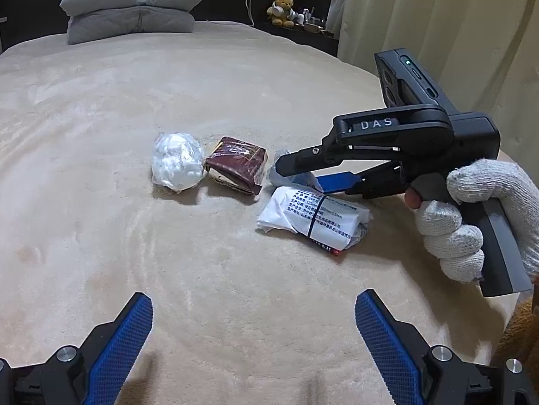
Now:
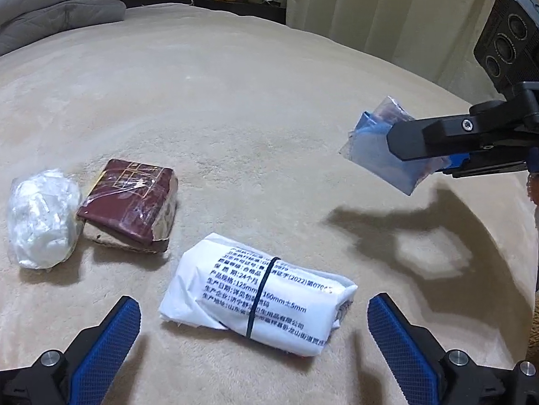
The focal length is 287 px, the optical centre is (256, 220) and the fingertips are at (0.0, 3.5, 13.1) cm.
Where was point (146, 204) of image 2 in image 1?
[251, 164]
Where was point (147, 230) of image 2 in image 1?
[251, 178]
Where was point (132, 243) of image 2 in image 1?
[240, 184]
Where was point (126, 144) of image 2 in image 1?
[227, 131]
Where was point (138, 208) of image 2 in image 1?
[246, 165]
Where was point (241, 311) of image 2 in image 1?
[308, 217]
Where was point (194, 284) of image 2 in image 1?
[283, 202]
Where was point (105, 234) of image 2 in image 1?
[223, 176]
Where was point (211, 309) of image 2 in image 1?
[290, 217]
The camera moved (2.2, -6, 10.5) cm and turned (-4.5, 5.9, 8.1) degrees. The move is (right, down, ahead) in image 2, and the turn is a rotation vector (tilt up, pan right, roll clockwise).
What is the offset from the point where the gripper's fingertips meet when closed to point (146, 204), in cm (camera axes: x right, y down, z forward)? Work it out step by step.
In image 1: (251, 164)
Lens distortion: too large to triangulate
Estimated depth: about 15.4 cm
Right of the camera: about -6.2 cm
Down from the camera: about -0.9 cm
From the fingertips = (right, down, depth) - fingertips = (-6.2, -0.9, 15.4) - (0.0, 3.5, 13.1) = (-6.2, -4.4, 2.3) cm
If I closed now, would that point be between the fingertips? no
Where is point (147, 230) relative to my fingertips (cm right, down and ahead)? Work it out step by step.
In image 1: (251, 178)
Lens distortion: small
Without the rotation = (251, 178) rotated by (4.5, -5.9, -8.1) degrees = (213, 158)
Disparity in y = 158 - 230 = -72 px
Pixels from centre = 158 - 220 = -62 px
Depth = (focal length * move down - pixels from centre * move ahead) / disparity = (287 * (-6) - (-62) * 10.5) / (-72) = (-1722 - (-651)) / (-72) = -1071 / (-72) = 14.9 cm
Right of the camera: about -6.0 cm
Down from the camera: about 0.5 cm
From the fingertips = (right, down, depth) - fingertips = (-6.0, 0.5, 14.9) - (0.0, 3.5, 13.1) = (-6.0, -3.0, 1.8) cm
If I closed now, would that point be between the fingertips? no
